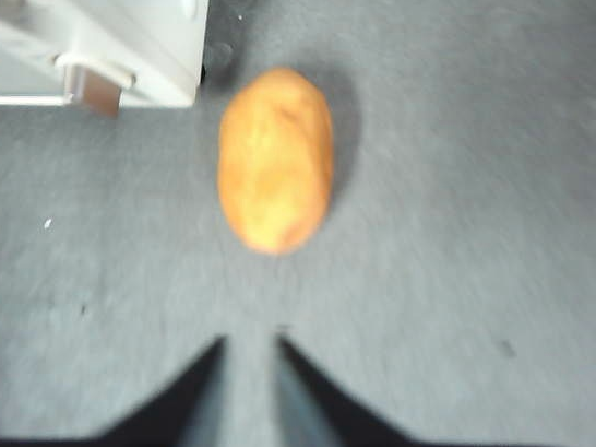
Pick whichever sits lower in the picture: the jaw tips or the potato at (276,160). The jaw tips
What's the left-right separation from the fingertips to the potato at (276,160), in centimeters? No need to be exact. Right: 1 centimeter
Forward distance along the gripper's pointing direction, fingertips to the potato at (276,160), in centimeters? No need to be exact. 12 centimeters
